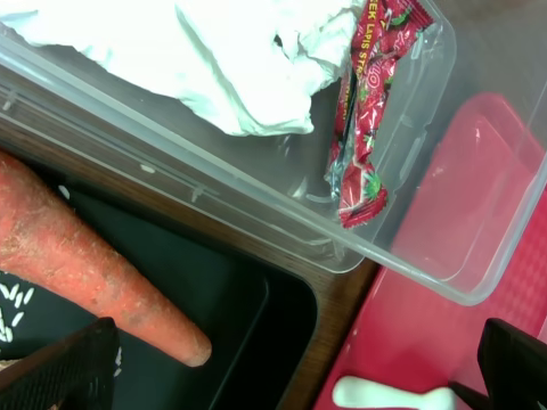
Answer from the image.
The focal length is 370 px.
[request] Less than 10 cm from the camera: is that where the spot at pixel [321, 49] is?
A: Yes
B: No
[reply] B
[request] The spot at pixel [422, 142] to the spot at pixel [9, 160], how far?
A: 23.5 cm
B: 6.0 cm
C: 3.0 cm
D: 11.9 cm
[reply] A
[request] Check if the spot at pixel [409, 252] is closer to camera than the spot at pixel [9, 357].
A: No
B: Yes
[reply] A
[request] Tell me how far into the scene the spot at pixel [203, 252] sits, measured from the camera.
A: 41.8 cm
B: 20.2 cm
[reply] B
[request] The spot at pixel [430, 383] — depth?
A: 30.9 cm
B: 19.2 cm
[reply] A
